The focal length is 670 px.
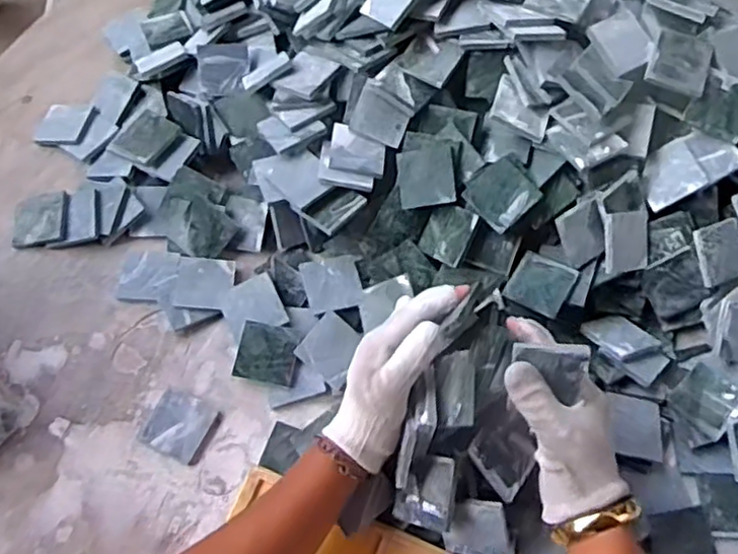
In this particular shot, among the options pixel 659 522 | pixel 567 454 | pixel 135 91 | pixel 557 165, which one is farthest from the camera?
pixel 135 91

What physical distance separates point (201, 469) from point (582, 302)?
341 millimetres

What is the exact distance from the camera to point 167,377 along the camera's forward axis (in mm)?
565

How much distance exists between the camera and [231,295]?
589mm

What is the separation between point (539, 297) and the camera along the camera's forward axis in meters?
0.57

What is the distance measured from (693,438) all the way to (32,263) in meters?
0.58

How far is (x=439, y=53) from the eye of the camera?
1.989ft

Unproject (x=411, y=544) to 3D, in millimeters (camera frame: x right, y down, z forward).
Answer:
(31, 196, 496)

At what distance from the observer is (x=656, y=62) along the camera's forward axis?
0.57 meters

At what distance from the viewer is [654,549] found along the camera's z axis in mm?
512

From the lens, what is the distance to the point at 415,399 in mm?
458

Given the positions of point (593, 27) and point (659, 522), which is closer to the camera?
point (659, 522)

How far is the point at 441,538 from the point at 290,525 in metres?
0.14

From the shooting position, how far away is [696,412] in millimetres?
551

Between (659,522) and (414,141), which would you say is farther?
(414,141)

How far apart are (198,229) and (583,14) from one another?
0.38 metres

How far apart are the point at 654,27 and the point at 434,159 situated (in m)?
0.22

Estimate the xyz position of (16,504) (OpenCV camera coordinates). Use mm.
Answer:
(-263, 170, 504)

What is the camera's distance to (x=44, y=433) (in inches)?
20.84

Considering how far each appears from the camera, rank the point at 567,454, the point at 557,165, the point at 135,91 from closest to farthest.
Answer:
the point at 567,454
the point at 557,165
the point at 135,91

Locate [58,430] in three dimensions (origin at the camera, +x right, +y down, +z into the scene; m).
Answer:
(-0.245, 0.121, 0.531)

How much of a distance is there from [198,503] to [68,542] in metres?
0.09

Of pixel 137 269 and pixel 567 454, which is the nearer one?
pixel 567 454
